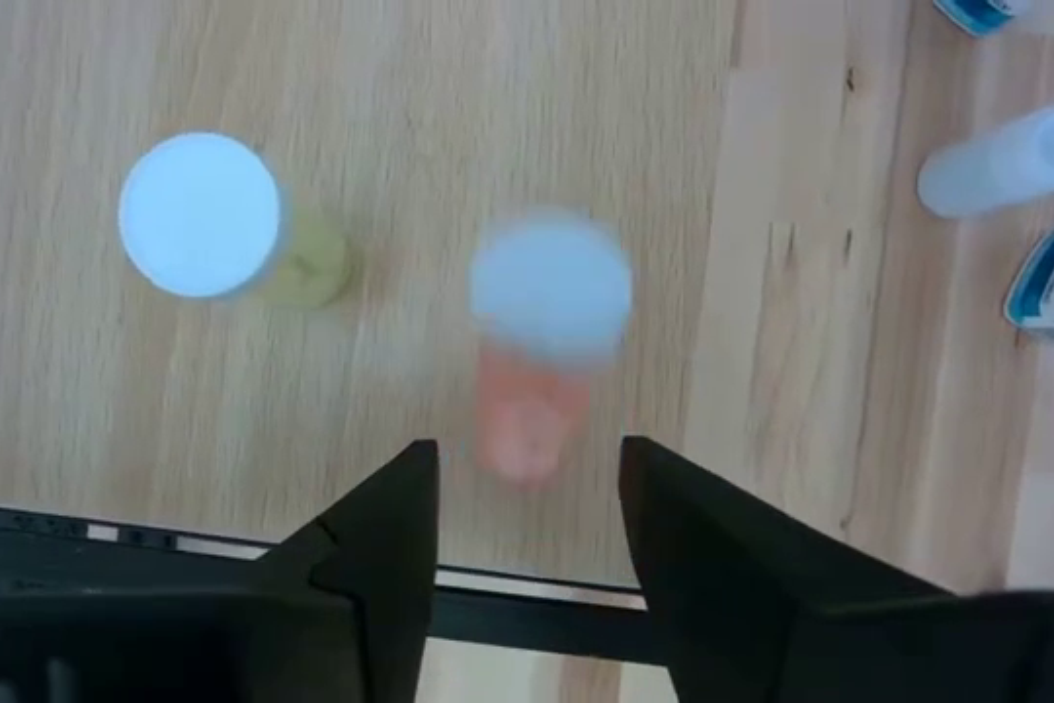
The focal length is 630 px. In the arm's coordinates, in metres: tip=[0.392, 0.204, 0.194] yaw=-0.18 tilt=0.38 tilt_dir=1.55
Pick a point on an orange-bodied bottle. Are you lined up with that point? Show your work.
Orange-bodied bottle: pixel (529, 372)
Going straight down, the gripper lands at: (524, 439)
Offset right in the picture ~ 0.002 m
Offset up in the picture ~ 0.017 m
Picture right, in the arm's axes = (cos(yaw), sin(yaw)) = (cos(-0.18), sin(-0.18)) = (0.984, -0.179)
Picture up, in the arm's axes = (-sin(yaw), cos(yaw)) = (0.179, 0.984)
Move = offset right * picture right + offset up * picture up = 0.002 * (0.984, -0.179) + 0.017 * (0.179, 0.984) = (0.005, 0.016) m
Target = tip + move = (0.392, 0.204) + (0.005, 0.016) = (0.397, 0.220) m
Length of the move = sqrt(0.005**2 + 0.016**2) = 0.017 m
Lined up (within 0.02 m)? 0.017 < 0.02, so yes
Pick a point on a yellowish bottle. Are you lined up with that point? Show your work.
Yellowish bottle: pixel (231, 225)
Going straight down, the gripper lands at: (524, 439)
Offset right in the picture ~ -0.047 m
Offset up in the picture ~ 0.040 m
Picture right, in the arm's axes = (cos(yaw), sin(yaw)) = (cos(-0.18), sin(-0.18)) = (0.984, -0.179)
Picture up, in the arm's axes = (-sin(yaw), cos(yaw)) = (0.179, 0.984)
Move = offset right * picture right + offset up * picture up = -0.047 * (0.984, -0.179) + 0.040 * (0.179, 0.984) = (-0.039, 0.048) m
Target = tip + move = (0.392, 0.204) + (-0.039, 0.048) = (0.353, 0.252) m
Length of the move = sqrt((-0.039)**2 + 0.048**2) = 0.062 m
Lined up (within 0.02 m)? 0.062 >= 0.02, so no
